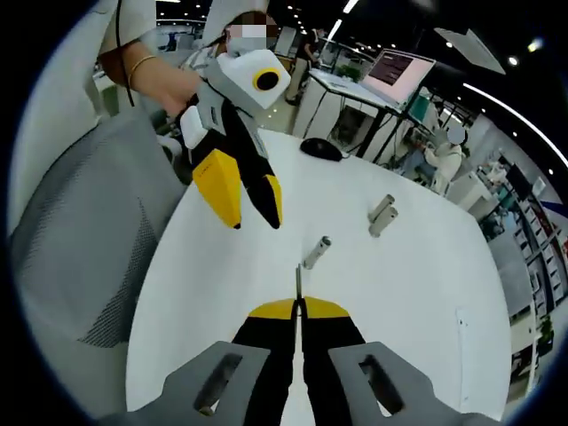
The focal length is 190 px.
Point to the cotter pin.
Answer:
[298,282]

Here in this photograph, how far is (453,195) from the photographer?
68.59 inches

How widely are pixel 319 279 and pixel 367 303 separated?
0.08 m

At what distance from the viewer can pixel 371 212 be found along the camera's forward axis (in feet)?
1.21

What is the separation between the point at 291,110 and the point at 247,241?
3049mm

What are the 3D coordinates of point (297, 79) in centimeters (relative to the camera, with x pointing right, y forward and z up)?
(7.9, 280.1, 251.2)

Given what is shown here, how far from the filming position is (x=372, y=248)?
30.8cm

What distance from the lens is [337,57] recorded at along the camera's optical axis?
10.477 ft

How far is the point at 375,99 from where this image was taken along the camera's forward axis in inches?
18.14

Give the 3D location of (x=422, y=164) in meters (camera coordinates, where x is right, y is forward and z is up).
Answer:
(1.391, 1.632, 0.552)

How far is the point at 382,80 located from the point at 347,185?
0.51 m

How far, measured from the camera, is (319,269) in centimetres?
25.5

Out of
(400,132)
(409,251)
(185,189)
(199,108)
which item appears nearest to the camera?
(199,108)

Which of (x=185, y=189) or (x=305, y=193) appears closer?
(x=185, y=189)

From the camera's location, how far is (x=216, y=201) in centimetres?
10.7

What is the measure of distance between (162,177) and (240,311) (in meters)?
0.22

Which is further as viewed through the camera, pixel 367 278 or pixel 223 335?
pixel 367 278

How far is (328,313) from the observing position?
0.277ft
